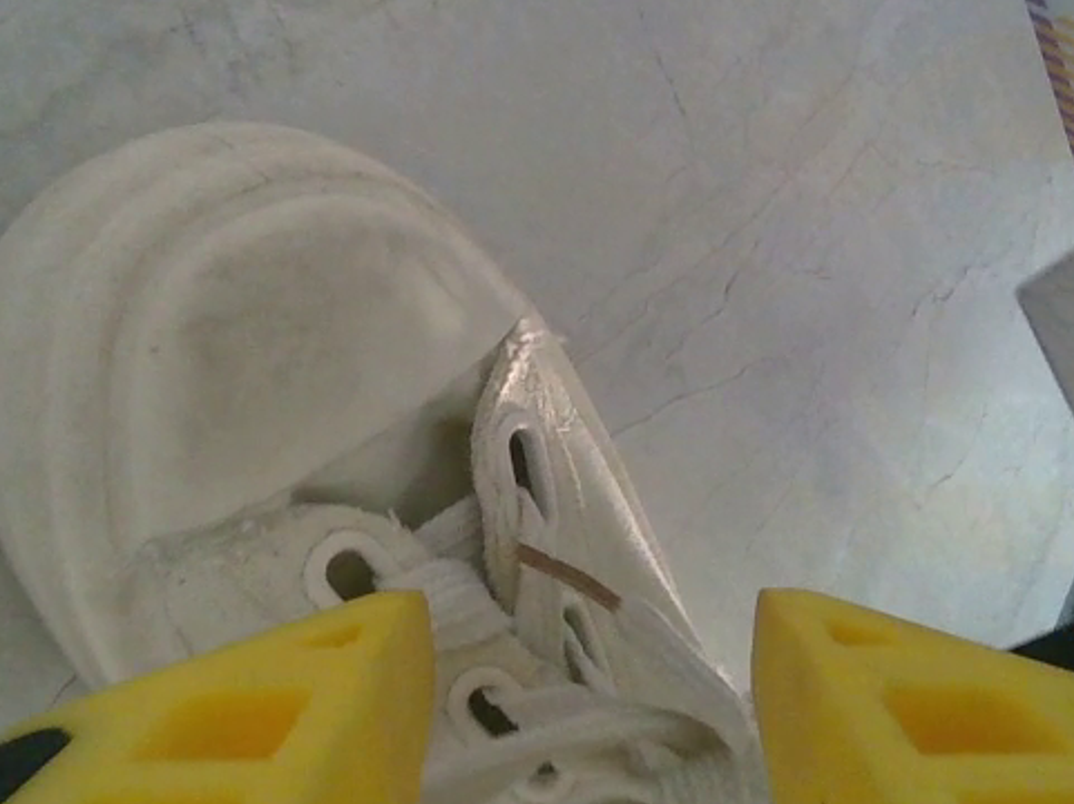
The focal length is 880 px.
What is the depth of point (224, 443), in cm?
11.6
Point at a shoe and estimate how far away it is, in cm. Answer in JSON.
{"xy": [264, 400], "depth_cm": 11.9}
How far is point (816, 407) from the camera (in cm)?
29.4
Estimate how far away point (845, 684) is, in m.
0.069
